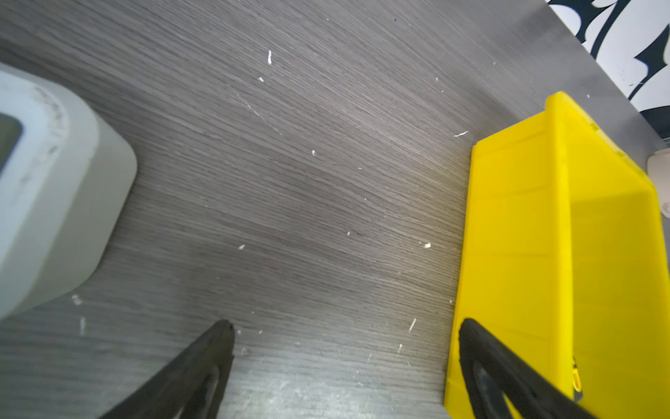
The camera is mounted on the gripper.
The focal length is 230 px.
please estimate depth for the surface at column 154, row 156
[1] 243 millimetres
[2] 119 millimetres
2
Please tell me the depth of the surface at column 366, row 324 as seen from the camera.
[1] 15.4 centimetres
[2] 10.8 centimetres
1
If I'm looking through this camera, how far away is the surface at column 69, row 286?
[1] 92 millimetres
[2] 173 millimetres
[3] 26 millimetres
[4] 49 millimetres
1
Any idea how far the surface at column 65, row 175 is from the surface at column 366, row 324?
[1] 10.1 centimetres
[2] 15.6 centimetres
2
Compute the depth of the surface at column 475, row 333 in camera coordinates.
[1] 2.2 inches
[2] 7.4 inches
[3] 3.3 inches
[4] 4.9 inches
3
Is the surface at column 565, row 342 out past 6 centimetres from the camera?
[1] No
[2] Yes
2
